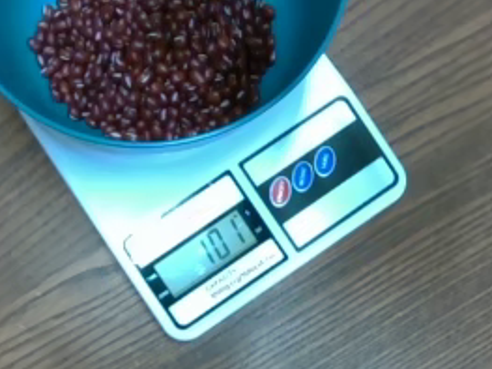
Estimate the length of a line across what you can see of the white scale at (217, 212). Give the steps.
Actual size ≈ 15.1 cm
Edges: (102, 233), (341, 76)
Size in the image = √((341 - 102)² + (233 - 76)²) = 286 px
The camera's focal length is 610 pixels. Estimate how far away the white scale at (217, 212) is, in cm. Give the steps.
Distance = focal length · actual size / size in the image = 610 · 15.1 / 286 = 32.2 cm
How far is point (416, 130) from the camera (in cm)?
34.0
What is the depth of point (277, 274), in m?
0.316
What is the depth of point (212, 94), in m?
0.289
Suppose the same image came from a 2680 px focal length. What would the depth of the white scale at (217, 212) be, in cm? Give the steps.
Distance = focal length · actual size / size in the image = 2680 · 15.1 / 286 = 141.5 cm
